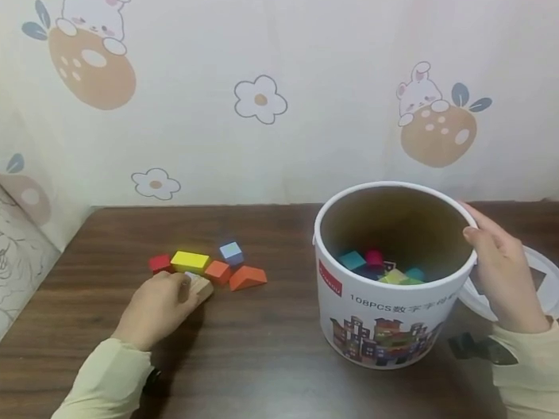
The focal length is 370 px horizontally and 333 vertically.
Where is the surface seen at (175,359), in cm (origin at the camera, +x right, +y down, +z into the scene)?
(-14.2, 23.1, 52.9)

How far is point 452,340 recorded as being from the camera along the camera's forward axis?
39.6cm

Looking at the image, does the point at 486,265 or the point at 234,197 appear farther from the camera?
the point at 234,197

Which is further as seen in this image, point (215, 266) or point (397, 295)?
point (215, 266)

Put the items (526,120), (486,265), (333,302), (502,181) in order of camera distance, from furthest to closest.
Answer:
(502,181)
(526,120)
(333,302)
(486,265)

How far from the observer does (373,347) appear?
1.428 feet

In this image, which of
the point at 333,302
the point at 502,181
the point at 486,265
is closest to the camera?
the point at 486,265

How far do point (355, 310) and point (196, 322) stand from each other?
27.5 centimetres

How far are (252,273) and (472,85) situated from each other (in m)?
0.48

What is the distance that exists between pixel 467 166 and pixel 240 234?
1.441 ft

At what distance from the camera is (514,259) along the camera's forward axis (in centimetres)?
34.1

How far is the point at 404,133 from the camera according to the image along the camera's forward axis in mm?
632

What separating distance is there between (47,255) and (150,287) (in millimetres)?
316

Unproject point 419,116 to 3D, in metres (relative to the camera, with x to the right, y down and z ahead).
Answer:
(0.240, -0.175, 0.610)

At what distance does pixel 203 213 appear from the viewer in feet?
2.47

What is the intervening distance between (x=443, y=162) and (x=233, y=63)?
0.42 m

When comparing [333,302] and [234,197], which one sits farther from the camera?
[234,197]

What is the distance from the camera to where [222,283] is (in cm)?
60.5

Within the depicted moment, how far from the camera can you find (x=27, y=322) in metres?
0.61

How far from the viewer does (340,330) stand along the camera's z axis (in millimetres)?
450

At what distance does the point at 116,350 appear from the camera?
16.55 inches

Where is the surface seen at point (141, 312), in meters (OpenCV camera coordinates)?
(-0.164, 0.138, 0.463)

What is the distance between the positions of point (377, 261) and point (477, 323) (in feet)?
0.55
